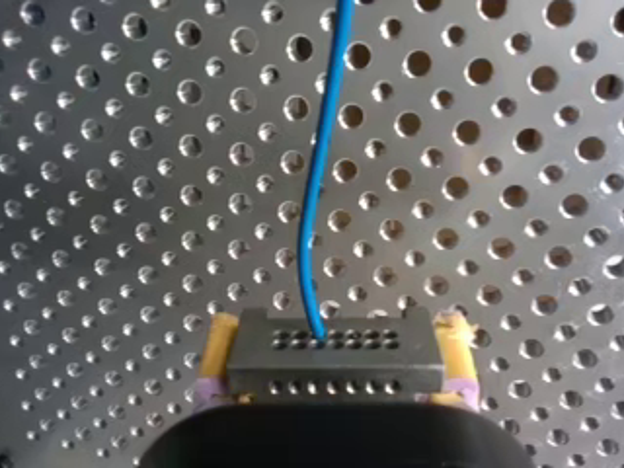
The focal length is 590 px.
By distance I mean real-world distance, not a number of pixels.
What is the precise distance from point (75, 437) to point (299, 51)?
227mm

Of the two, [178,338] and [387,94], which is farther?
[178,338]

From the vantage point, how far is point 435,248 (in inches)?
8.64

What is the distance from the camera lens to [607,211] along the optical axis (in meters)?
0.200

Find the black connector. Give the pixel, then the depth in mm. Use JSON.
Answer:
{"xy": [330, 355], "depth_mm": 114}

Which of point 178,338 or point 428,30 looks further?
point 178,338

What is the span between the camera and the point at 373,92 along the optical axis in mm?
203

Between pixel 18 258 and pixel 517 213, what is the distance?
21.2 cm

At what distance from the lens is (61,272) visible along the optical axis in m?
0.263

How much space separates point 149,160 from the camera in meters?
0.232

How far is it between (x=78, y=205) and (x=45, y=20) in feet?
0.235

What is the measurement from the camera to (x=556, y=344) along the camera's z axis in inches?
8.80

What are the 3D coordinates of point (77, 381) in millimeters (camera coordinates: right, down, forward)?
(-114, 72, 288)

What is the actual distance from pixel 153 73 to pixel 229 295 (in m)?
0.093

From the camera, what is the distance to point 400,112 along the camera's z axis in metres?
0.203

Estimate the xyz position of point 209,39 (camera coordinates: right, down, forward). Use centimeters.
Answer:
(-3.5, -6.7, 20.8)

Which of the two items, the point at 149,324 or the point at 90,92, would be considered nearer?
the point at 90,92

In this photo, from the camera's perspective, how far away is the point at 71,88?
8.95 inches
